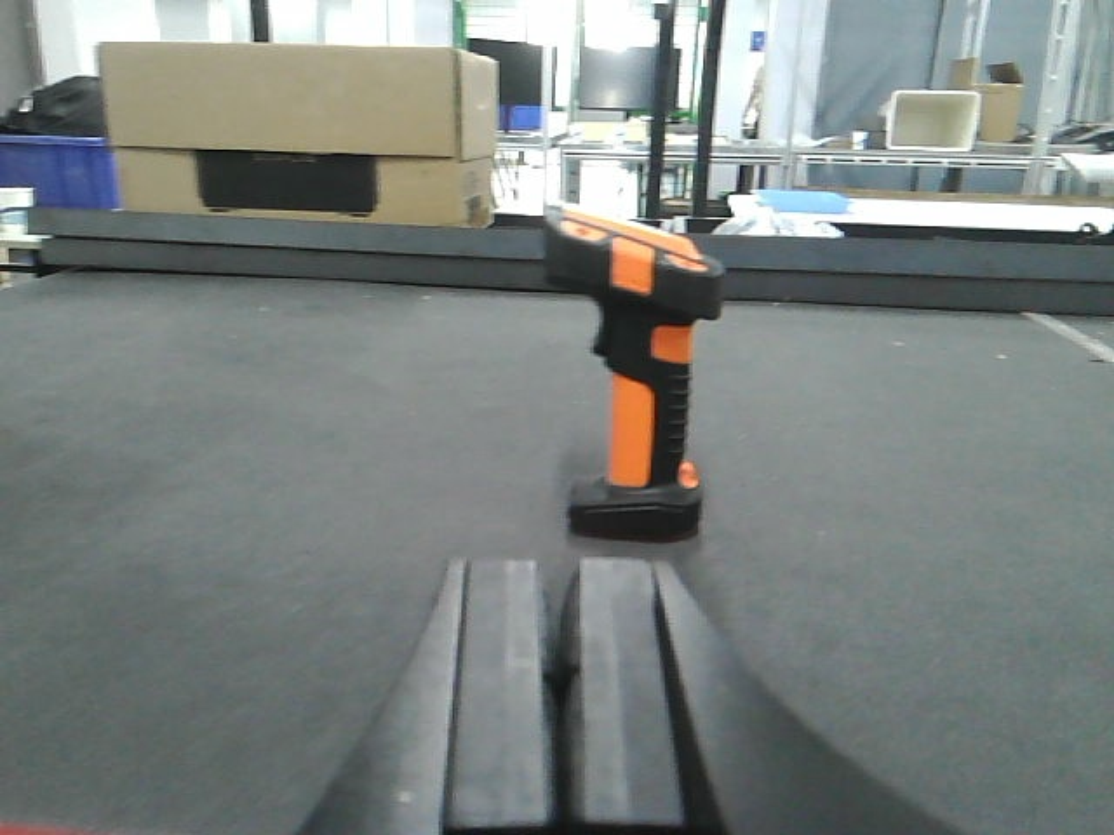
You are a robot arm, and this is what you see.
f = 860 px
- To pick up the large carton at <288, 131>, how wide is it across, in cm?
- 21.9 centimetres
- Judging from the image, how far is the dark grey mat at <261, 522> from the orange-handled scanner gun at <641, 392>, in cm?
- 23.7 centimetres
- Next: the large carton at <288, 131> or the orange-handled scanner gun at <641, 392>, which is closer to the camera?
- the orange-handled scanner gun
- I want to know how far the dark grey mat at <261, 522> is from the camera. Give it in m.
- 0.513 metres
